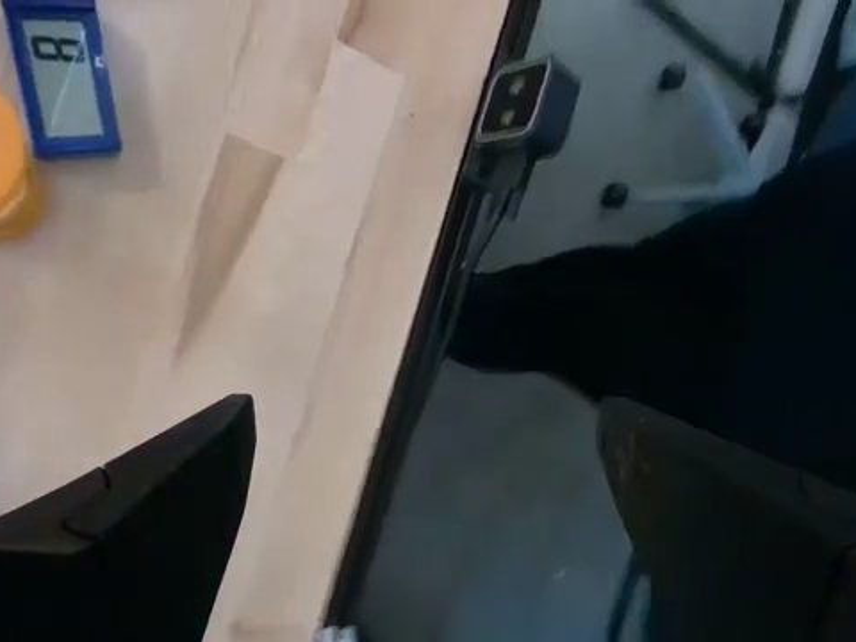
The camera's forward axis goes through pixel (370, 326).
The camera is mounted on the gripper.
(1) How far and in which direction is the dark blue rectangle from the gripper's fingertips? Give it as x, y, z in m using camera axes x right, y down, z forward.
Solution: [-0.139, -0.124, 0.128]
